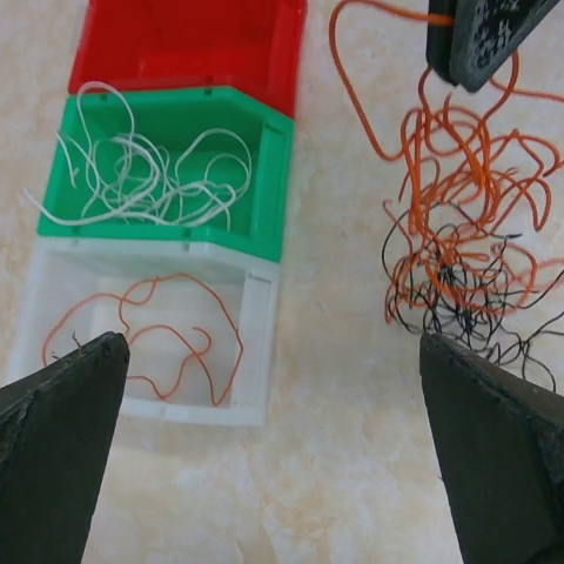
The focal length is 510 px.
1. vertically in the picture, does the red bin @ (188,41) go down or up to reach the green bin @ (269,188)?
Down
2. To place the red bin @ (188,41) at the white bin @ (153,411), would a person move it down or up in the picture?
Down
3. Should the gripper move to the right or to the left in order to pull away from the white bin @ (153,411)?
Right
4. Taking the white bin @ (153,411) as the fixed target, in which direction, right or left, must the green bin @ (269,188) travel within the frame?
Left
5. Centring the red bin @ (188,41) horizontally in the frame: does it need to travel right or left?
Right
